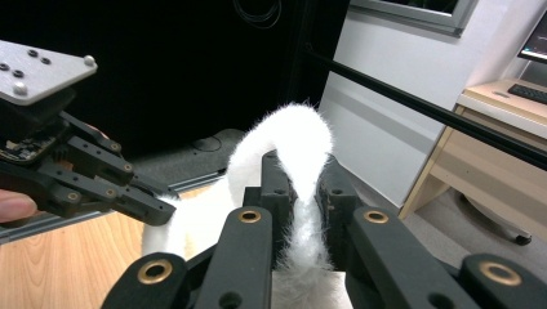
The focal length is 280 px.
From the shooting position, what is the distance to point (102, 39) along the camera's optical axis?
114.7 cm

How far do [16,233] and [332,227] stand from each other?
1.918ft

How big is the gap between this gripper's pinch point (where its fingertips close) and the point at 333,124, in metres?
1.648

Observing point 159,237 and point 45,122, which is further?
point 159,237

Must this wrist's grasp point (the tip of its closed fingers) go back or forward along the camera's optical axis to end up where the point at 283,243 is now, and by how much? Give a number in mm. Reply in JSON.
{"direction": "back", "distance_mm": 27}

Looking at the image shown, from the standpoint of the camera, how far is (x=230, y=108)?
1.746 meters

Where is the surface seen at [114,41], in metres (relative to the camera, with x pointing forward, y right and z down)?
(1.177, -0.672, -0.476)

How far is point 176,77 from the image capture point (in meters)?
1.429

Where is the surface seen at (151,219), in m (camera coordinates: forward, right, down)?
(0.213, -0.093, 0.050)

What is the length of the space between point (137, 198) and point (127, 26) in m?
1.235

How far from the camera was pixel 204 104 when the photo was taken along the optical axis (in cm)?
162.9

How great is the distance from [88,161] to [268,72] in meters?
1.586

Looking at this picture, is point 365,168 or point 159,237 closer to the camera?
point 159,237

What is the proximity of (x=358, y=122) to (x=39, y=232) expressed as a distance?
143.0 cm

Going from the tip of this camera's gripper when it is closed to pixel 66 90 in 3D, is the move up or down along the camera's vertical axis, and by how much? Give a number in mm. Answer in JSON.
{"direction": "up", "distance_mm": 46}

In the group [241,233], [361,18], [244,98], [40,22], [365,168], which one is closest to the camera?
[241,233]

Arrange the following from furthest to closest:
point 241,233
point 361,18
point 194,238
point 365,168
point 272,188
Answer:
point 365,168 > point 361,18 > point 194,238 > point 272,188 > point 241,233

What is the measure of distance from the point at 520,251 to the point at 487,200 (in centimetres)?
54.3

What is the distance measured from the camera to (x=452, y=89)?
114.5 centimetres

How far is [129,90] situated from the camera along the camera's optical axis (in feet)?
4.397

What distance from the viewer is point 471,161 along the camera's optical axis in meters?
1.180

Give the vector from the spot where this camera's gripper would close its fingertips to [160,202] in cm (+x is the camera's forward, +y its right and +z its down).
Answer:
(10.6, -9.7, 3.2)

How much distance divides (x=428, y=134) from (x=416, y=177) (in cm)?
22.7

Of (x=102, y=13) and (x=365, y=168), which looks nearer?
(x=102, y=13)

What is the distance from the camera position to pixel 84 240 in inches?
17.85

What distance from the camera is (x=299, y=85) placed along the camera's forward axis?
1474 mm

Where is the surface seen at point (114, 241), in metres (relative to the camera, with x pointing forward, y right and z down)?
(0.460, -0.262, 0.144)
